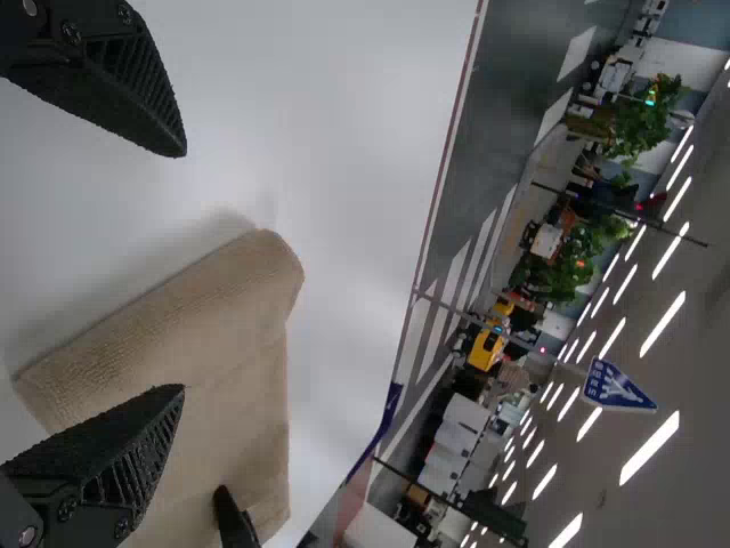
Of the spot at pixel (616, 488) and the spot at pixel (705, 385), the more distant from the viewpoint is the spot at pixel (616, 488).
The spot at pixel (671, 363) sits 5.3 meters from the camera.
Relative to the camera, the spot at pixel (485, 83) sits at a depth of 3.4 meters.
The spot at pixel (537, 500) is at a depth of 7.3 meters.
The spot at pixel (398, 434) sits 6.7 meters from the camera.
Measured in 3D, the distance from the spot at pixel (485, 83) to the spot at pixel (705, 385) is 3.8 meters.
The camera is separated from the spot at pixel (559, 440) by 7.7 meters.
The estimated distance from the spot at pixel (537, 500) to the spot at pixel (616, 488) is 2.4 meters.
